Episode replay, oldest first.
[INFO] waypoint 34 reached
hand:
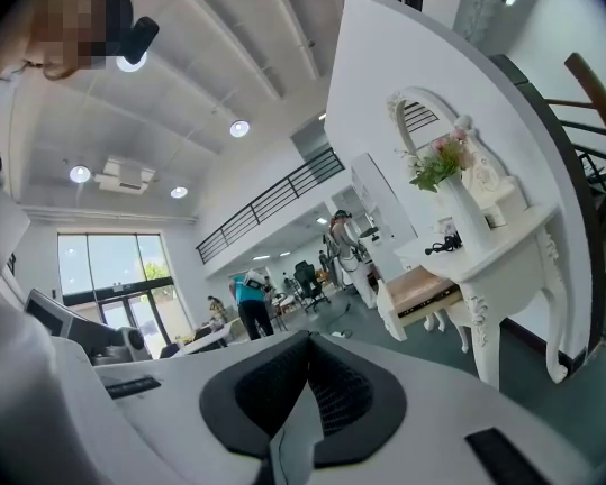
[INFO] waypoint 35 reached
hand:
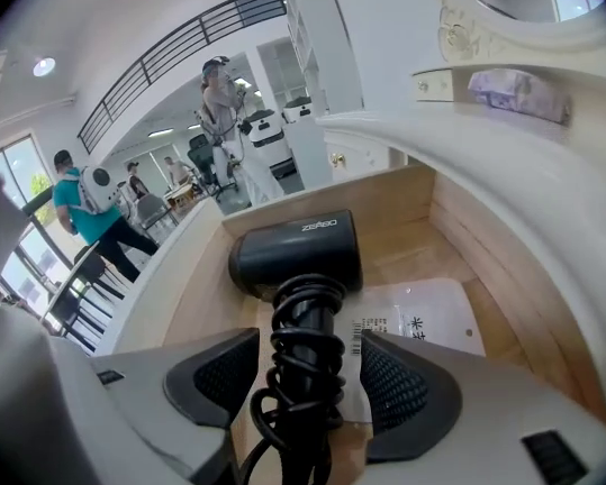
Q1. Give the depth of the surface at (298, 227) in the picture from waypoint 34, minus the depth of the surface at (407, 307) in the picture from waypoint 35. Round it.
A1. 5.2 metres

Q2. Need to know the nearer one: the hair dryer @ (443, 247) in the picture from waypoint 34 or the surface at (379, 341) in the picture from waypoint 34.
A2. the hair dryer @ (443, 247) in the picture from waypoint 34

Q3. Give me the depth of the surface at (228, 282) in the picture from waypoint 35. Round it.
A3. 0.2 metres

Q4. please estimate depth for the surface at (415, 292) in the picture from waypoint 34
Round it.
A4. 0.7 metres

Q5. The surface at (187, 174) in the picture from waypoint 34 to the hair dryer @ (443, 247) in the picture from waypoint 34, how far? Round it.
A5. 7.1 metres

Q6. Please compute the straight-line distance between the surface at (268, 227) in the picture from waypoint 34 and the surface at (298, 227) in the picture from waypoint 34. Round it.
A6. 0.9 metres

